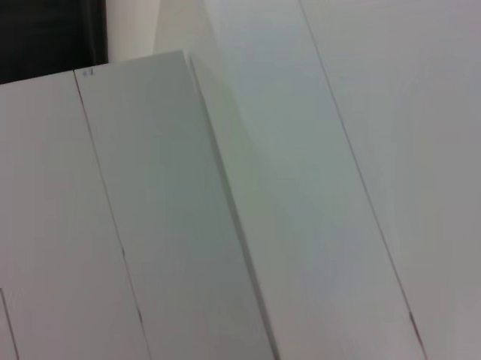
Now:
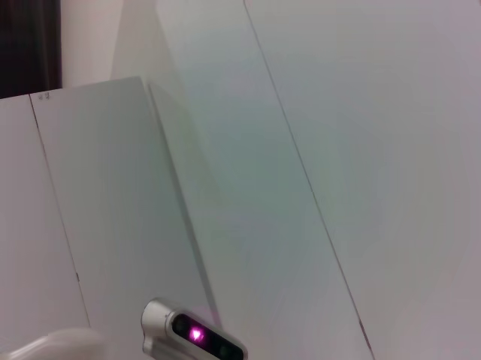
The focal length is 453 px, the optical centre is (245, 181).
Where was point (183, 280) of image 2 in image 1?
[225, 258]
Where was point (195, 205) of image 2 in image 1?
[237, 183]
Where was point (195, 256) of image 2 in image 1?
[237, 233]
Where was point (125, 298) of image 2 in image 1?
[169, 273]
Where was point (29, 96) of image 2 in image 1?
[73, 72]
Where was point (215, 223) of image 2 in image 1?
[257, 201]
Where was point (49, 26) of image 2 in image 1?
[95, 0]
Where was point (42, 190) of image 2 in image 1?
[88, 166]
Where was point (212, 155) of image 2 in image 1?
[254, 133]
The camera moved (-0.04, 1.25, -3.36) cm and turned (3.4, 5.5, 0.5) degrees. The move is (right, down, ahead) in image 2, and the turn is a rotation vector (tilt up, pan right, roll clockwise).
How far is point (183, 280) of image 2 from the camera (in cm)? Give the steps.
Same point in image 1: (225, 258)
Lens distortion: small
Without the rotation = (225, 258) rotated by (-3.4, -5.5, -0.5) degrees = (181, 287)
Parallax in y = 287 − 280 = 7 px, too small to triangulate
Estimated depth ≈ 139.0 cm
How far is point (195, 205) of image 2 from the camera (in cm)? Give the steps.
Same point in image 1: (237, 183)
Lens distortion: small
Without the rotation = (237, 183) rotated by (-3.4, -5.5, -0.5) degrees = (193, 210)
Parallax in y = 210 − 205 = 5 px, too small to triangulate
Estimated depth ≈ 133.3 cm
